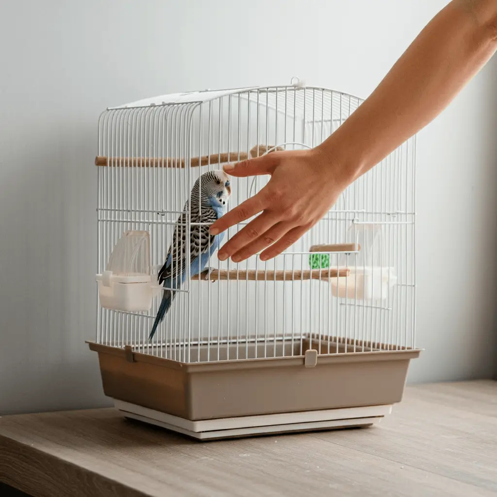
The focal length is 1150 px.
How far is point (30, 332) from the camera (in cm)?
129.6
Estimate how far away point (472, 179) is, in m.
1.61
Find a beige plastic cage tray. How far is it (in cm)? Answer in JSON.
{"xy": [257, 386], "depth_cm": 117.9}
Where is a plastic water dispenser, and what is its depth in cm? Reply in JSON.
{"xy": [128, 274], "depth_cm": 121.6}
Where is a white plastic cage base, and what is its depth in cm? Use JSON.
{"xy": [260, 421], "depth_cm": 119.0}
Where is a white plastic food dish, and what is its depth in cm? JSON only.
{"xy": [365, 284], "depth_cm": 127.9}
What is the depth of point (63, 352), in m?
1.32
